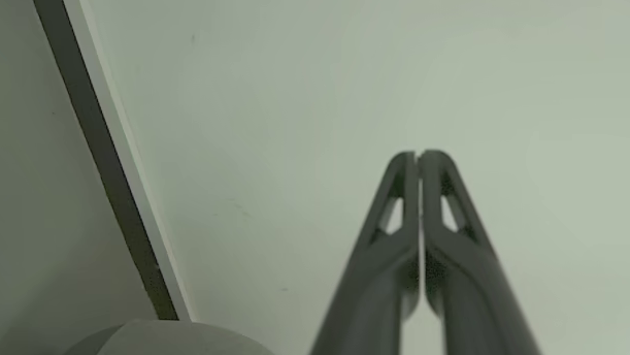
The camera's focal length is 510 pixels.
Give the depth of the spot at pixel (242, 211) relative to the camera.
=> around 85.9 cm
How much distance separates the camera from the spot at pixel (198, 35)?
=> around 68.1 cm
Need depth of the spot at pixel (233, 22) from the camera.
=> around 66.0 cm
The spot at pixel (130, 298) to the spot at pixel (242, 211), how far?
=> around 27.7 cm
how far away is the spot at pixel (146, 1) from the camera in this shot
=> around 66.7 cm
Let me know the depth of the spot at pixel (59, 118).
=> around 76.7 cm
Let me know whether the spot at pixel (130, 298) is farther from the camera than 130 cm.
=> no
what's the real distance the spot at pixel (139, 142) to the spot at pixel (233, 22)
=> around 26.2 cm
